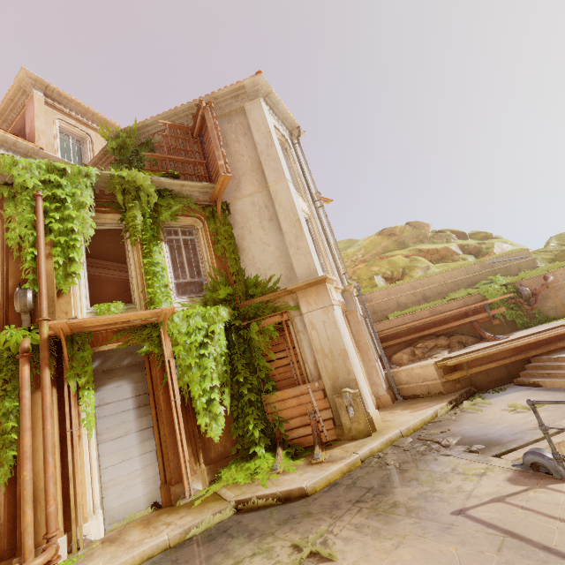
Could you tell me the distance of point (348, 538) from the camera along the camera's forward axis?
392 cm

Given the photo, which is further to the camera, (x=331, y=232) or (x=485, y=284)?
(x=485, y=284)

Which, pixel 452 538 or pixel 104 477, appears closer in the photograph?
pixel 452 538

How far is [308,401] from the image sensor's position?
8102 millimetres

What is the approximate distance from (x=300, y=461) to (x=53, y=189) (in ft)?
31.0

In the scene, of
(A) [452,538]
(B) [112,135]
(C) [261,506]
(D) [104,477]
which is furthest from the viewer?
(B) [112,135]

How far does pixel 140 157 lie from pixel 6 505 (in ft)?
36.2

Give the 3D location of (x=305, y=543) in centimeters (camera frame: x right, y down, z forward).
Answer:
(33, 378, 410)

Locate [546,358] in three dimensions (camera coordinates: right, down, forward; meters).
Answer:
(7.97, 2.30, 8.52)

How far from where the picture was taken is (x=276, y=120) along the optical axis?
40.6 feet

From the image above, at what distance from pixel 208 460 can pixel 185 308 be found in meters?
4.27

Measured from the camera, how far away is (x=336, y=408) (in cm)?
788

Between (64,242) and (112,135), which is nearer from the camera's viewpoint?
(64,242)

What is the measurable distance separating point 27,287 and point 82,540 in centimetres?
539

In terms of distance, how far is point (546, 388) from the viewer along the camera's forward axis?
25.2ft

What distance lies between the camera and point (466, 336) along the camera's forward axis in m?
11.7

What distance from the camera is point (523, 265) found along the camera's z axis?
1427 centimetres

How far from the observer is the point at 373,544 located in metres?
3.68

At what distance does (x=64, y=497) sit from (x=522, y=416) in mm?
10023

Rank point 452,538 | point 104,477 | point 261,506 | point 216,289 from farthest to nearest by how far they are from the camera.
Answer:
point 216,289 > point 104,477 > point 261,506 > point 452,538

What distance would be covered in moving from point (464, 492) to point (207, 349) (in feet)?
20.8

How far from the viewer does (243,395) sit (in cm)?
814

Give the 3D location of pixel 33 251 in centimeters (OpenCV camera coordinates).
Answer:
(-599, -75, 679)
